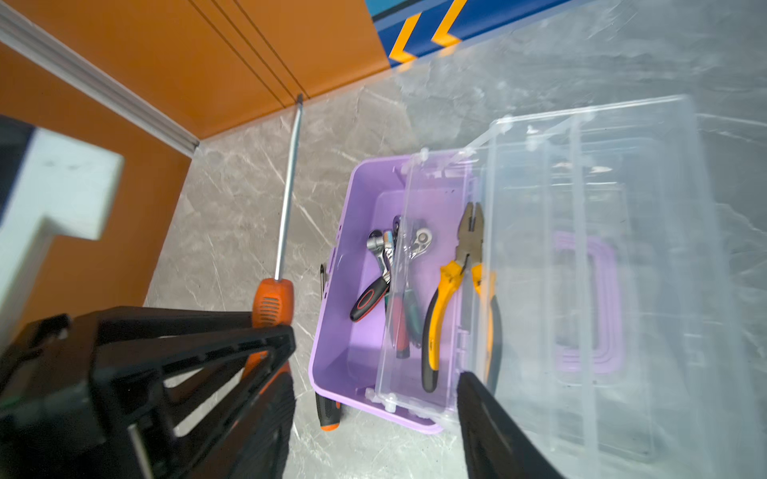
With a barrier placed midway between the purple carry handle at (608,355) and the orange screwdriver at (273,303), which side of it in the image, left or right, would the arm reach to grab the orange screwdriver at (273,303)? left
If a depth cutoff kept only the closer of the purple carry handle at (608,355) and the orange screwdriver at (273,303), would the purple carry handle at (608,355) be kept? no
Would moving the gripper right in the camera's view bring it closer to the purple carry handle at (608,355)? yes
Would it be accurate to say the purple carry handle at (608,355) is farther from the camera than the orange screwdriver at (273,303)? yes
